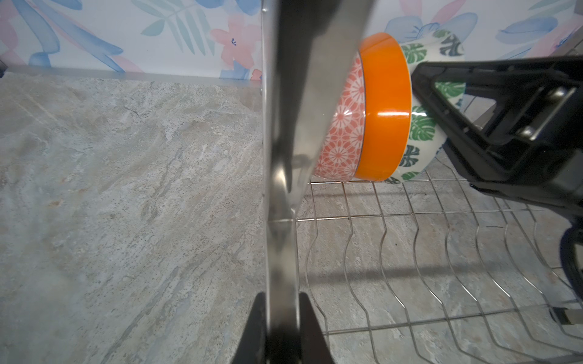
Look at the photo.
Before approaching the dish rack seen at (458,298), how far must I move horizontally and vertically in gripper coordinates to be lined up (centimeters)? Right 18.9 centimeters; down 11.4 centimeters
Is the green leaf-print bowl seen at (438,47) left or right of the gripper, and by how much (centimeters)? Right 10.4 centimeters
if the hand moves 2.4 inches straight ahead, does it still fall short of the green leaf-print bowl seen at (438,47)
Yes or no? Yes
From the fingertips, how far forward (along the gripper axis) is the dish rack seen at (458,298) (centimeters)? 8.4 centimeters
